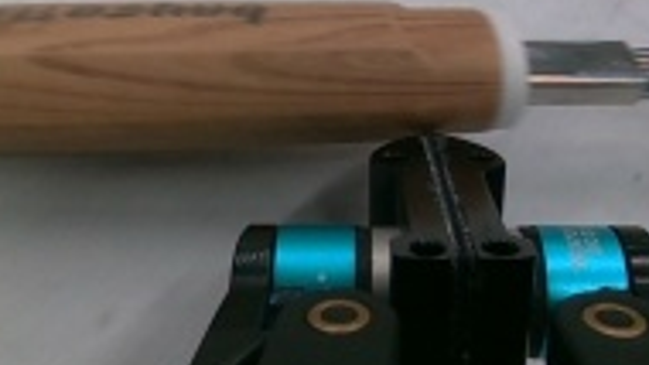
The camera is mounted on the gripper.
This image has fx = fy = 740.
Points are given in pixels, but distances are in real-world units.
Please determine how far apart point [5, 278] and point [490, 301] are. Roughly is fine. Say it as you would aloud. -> Three inches.
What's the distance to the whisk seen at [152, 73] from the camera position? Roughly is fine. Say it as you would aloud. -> Three inches.
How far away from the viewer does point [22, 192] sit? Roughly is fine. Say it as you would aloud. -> Four inches.
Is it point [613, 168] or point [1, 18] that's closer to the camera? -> Point [1, 18].
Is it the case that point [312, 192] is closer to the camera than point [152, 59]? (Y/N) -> N.
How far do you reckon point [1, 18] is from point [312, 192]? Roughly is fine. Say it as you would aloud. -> Two inches.
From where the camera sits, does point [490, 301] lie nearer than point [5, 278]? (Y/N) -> Y.
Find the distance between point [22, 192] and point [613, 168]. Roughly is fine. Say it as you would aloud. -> Four inches.
